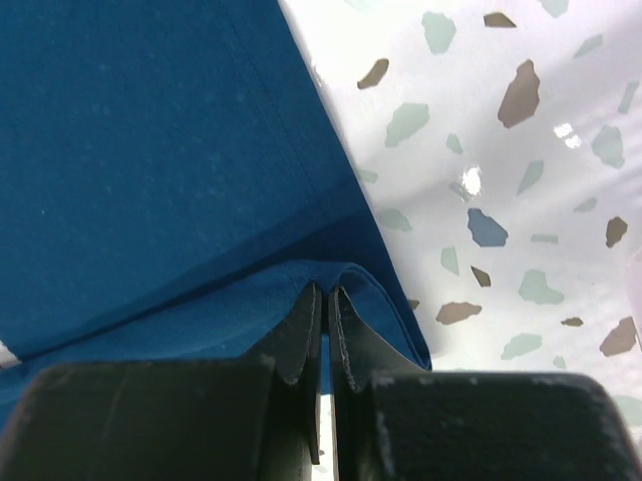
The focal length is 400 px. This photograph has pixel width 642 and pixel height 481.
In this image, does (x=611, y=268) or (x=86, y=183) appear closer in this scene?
(x=611, y=268)

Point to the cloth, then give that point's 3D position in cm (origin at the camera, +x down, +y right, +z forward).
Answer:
(150, 150), at (-4.3, -8.1, 17.7)

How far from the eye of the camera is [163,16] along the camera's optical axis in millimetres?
152

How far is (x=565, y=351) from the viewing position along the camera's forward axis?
0.18m

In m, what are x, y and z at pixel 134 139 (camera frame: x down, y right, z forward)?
(-0.048, -0.087, 0.177)

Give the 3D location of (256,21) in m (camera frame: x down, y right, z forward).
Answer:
(-0.084, -0.027, 0.146)

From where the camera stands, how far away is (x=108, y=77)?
0.545 feet

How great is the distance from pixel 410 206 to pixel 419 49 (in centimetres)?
6.1

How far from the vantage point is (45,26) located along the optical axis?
162mm

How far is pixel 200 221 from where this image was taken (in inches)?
7.46

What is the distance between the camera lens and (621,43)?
13.0 centimetres

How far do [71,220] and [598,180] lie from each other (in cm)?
24.4

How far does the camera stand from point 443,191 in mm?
163

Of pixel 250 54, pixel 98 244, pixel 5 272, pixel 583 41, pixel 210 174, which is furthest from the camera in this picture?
pixel 5 272

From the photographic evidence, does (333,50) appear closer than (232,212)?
Yes

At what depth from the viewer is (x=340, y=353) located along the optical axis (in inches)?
3.29

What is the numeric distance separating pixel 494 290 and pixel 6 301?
11.07 inches

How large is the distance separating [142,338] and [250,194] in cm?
11.1
